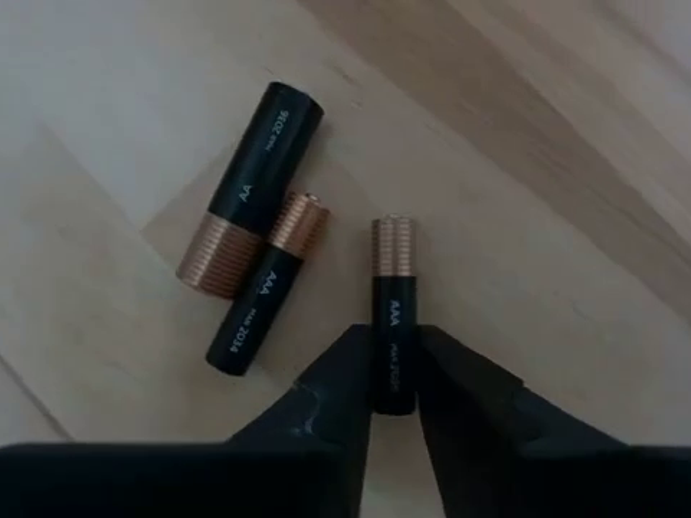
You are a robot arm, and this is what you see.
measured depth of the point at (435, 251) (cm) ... 11
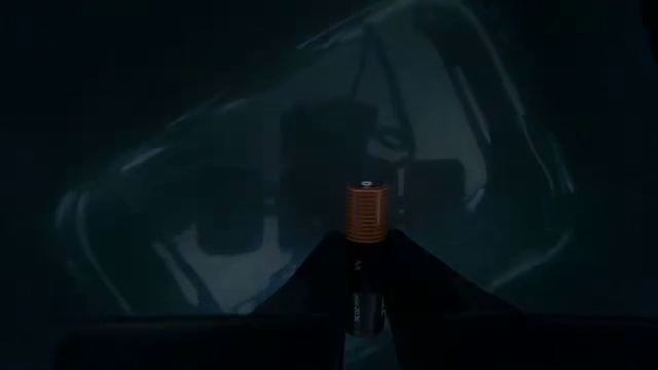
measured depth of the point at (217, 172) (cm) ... 12
